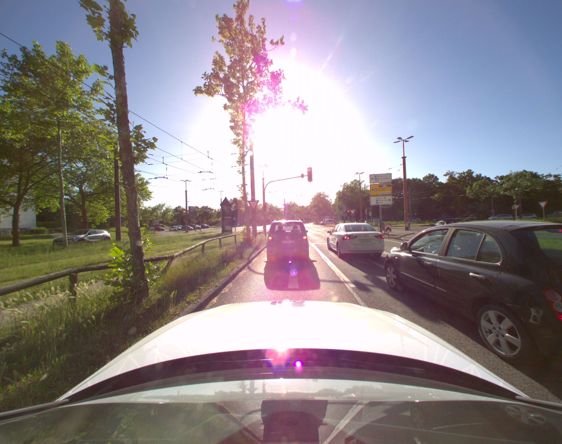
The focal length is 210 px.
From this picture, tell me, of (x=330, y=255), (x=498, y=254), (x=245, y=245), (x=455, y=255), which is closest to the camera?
(x=498, y=254)

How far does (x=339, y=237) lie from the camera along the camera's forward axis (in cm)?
878

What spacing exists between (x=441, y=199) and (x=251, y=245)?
265 ft

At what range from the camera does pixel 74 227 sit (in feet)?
118

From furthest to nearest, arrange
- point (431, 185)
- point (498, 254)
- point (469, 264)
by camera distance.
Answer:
point (431, 185), point (469, 264), point (498, 254)

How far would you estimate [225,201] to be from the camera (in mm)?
30482

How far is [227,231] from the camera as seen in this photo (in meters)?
26.8

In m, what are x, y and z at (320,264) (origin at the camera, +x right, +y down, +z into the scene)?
(1.26, 1.54, 7.52)

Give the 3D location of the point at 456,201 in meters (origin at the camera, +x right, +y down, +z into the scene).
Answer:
(47.22, -5.19, 57.83)

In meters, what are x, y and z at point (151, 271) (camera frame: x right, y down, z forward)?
(-2.44, 0.91, 3.84)

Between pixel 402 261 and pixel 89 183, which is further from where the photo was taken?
pixel 89 183

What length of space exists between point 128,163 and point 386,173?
75.3 feet

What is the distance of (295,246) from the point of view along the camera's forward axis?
804cm

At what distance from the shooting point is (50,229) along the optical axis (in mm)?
38332

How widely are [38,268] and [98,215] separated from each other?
32.5 metres

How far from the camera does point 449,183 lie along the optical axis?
62479 mm

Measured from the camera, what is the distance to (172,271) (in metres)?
5.31

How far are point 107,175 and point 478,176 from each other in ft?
271

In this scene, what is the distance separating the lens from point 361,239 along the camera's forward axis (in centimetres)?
825

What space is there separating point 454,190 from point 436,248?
78479mm

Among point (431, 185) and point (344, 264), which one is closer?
point (344, 264)

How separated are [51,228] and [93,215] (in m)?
26.6

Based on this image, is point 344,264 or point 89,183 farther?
point 89,183
